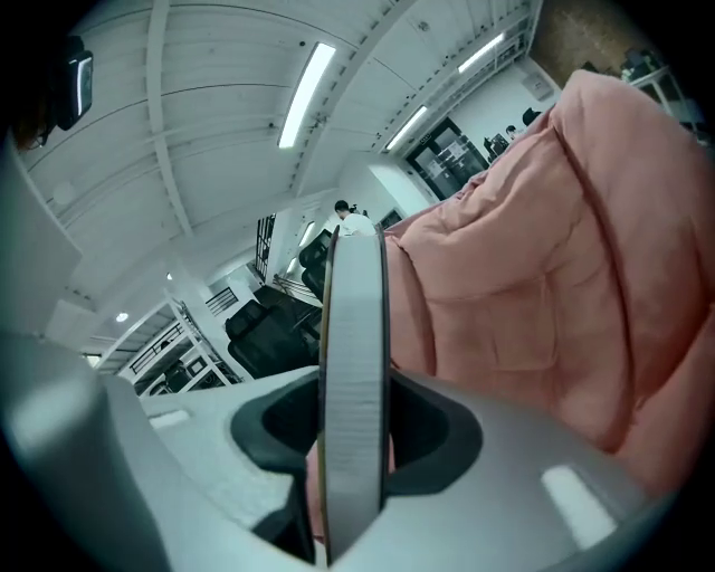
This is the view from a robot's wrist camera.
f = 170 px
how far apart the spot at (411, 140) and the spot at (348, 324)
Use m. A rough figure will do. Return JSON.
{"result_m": 5.97}

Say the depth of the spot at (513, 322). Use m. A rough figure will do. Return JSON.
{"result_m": 0.22}

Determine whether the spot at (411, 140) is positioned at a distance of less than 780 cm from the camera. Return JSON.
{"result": true}

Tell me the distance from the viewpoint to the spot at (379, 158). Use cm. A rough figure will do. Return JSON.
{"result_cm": 394}

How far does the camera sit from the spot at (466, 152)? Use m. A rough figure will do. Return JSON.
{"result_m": 3.59}

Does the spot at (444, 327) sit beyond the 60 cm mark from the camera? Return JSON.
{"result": false}

